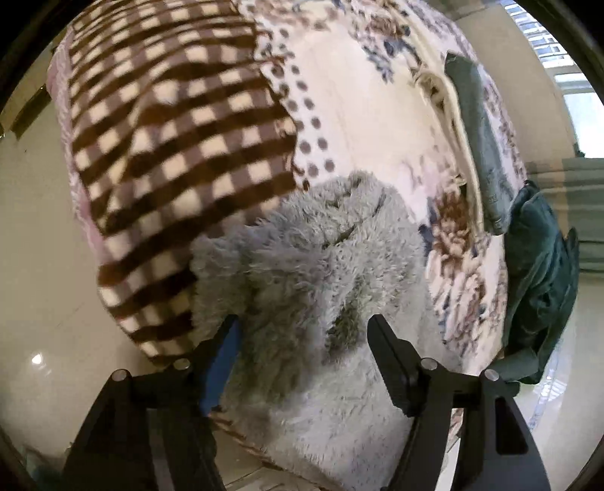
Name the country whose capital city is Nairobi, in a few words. Kenya
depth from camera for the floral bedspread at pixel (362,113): 20.1 cm
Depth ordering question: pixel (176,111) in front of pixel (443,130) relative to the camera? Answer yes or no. yes
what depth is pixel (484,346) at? 50.3 cm
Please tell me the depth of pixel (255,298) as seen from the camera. 13.4 cm
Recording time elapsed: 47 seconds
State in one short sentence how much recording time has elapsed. The elapsed recording time is 47 seconds.
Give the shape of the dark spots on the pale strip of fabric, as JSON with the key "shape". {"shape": "round"}
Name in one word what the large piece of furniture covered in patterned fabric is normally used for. Sleeping
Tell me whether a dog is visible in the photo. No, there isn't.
